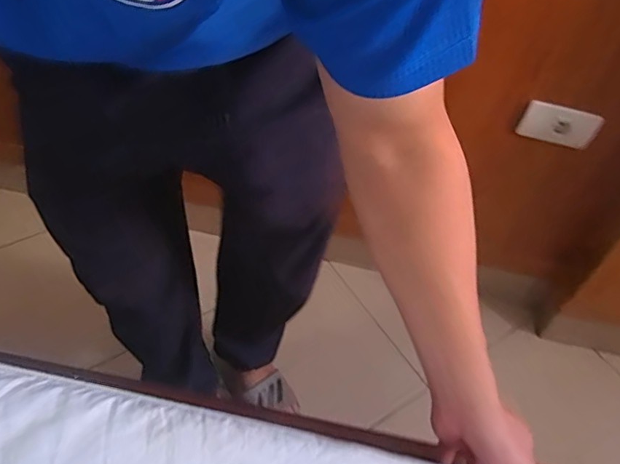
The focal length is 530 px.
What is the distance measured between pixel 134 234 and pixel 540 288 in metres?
0.97

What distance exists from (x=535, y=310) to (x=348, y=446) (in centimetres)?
93.1

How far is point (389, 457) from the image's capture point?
17.31 inches

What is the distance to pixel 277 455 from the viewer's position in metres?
0.43

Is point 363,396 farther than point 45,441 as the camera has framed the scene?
Yes

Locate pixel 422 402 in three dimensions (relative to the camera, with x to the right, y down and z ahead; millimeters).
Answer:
(229, 348, 1094)

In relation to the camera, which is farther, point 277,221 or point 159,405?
point 277,221

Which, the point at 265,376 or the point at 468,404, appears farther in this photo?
the point at 265,376

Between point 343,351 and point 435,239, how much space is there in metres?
0.82

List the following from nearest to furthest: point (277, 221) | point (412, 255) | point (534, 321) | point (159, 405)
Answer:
point (412, 255) → point (159, 405) → point (277, 221) → point (534, 321)

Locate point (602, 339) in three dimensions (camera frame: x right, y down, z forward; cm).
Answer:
(66.2, 24.2, 120.2)

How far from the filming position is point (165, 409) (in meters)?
0.45

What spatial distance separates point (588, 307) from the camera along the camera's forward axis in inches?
42.73

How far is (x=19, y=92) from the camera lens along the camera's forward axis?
514mm

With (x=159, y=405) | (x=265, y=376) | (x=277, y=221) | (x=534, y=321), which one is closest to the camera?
(x=159, y=405)

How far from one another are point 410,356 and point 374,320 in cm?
11.4

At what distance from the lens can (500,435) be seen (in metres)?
0.45

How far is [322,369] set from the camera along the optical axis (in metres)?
1.17

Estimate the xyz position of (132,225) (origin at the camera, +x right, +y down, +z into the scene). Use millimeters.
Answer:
(-204, -7, 609)

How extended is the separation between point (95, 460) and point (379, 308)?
864 mm

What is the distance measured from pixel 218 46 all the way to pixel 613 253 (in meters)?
0.89

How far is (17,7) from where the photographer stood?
25.4 cm

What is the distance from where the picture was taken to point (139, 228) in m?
0.61
